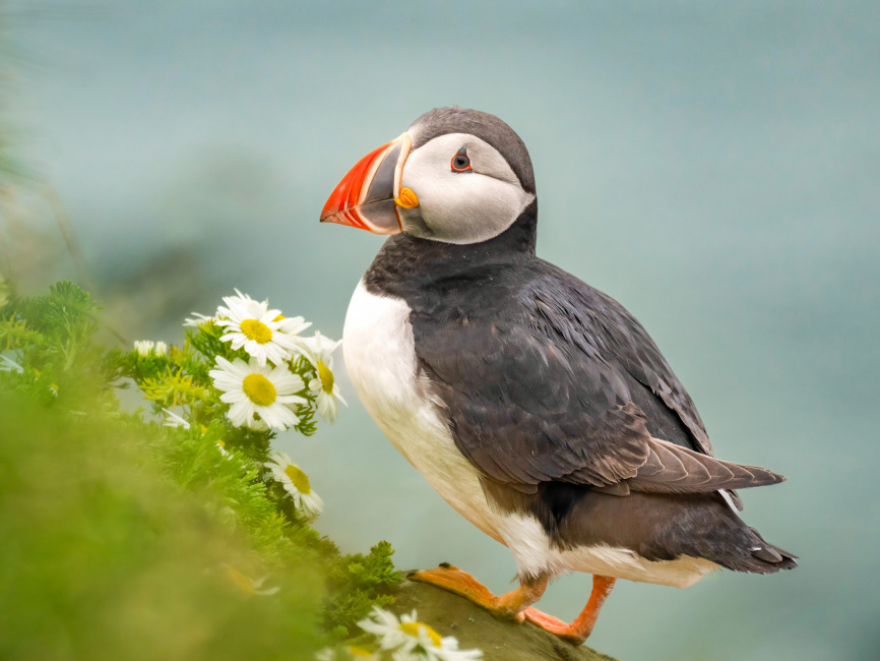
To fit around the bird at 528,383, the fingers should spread 9.8 centimeters.
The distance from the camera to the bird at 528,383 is 41.5 centimeters.
